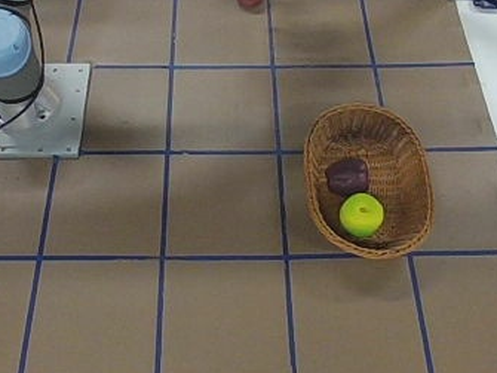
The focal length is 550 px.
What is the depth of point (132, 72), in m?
1.298
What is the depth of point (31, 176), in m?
1.155
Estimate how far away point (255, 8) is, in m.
1.389
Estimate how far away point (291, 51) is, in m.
1.323
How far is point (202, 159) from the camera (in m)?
1.175
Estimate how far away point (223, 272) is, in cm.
105.1
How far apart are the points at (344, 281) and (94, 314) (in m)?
0.473
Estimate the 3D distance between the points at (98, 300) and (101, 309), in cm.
1.8
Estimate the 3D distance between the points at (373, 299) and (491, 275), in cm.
23.5
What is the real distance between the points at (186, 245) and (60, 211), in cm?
27.0
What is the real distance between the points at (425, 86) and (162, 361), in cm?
84.1
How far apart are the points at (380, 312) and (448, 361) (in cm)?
13.8
